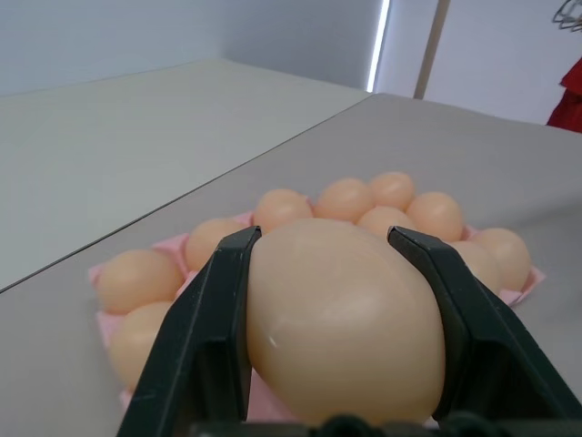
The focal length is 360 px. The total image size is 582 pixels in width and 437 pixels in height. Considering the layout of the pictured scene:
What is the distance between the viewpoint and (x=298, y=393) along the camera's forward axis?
66 mm

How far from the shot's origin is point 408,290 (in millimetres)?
71

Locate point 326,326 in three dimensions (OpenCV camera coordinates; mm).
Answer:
(7, 20, 66)

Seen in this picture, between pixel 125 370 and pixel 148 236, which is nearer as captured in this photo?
pixel 125 370

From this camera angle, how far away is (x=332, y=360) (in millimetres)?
64

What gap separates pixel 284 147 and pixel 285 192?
0.20m

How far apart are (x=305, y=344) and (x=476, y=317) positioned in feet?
0.10

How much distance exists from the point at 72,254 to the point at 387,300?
9.13 inches

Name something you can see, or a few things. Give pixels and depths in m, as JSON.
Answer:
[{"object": "pale orange egg", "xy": [346, 319], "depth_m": 0.066}]

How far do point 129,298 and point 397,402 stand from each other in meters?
0.13

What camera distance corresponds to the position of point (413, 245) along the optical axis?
3.36 inches

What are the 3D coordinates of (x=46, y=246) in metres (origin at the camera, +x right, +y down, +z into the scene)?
(-0.163, 0.018, 0.237)

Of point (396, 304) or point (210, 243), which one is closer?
point (396, 304)

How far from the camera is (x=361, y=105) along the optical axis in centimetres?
59.1

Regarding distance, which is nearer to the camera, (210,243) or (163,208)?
(210,243)

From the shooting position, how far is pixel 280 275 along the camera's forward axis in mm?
74

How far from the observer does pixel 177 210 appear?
0.28 metres

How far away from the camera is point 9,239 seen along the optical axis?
23.9cm
